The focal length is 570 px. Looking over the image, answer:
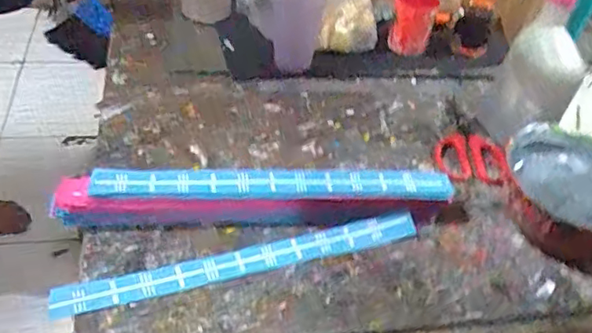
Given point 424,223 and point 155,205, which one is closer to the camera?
point 155,205

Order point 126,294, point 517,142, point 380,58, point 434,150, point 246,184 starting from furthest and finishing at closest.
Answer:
point 380,58
point 434,150
point 517,142
point 246,184
point 126,294

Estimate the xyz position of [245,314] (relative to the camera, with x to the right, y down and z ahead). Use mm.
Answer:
(-49, 142, 543)

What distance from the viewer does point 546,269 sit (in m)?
0.63

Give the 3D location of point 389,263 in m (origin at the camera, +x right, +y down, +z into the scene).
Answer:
(0.102, 0.105, 0.613)

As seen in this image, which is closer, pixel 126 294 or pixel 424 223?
pixel 126 294

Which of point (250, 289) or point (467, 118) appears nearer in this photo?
point (250, 289)

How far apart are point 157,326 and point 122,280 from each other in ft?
0.21

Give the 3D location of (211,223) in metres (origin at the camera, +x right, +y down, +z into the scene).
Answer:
(-0.091, 0.061, 0.611)

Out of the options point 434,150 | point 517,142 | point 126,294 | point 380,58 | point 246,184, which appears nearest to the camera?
point 126,294

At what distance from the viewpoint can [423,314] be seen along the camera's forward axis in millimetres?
571

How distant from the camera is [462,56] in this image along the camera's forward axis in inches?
37.16

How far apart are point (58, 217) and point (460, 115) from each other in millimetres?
549

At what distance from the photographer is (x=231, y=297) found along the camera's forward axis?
0.56m

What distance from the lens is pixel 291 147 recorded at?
2.404 ft

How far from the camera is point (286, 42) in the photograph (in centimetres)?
91.9

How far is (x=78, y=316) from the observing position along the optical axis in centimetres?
52.2

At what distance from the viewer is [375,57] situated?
3.001ft

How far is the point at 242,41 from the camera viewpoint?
93.7cm

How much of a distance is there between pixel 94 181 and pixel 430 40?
598mm

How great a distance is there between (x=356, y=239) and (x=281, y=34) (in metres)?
0.42

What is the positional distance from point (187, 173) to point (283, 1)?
0.42 meters

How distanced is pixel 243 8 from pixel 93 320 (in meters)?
0.57
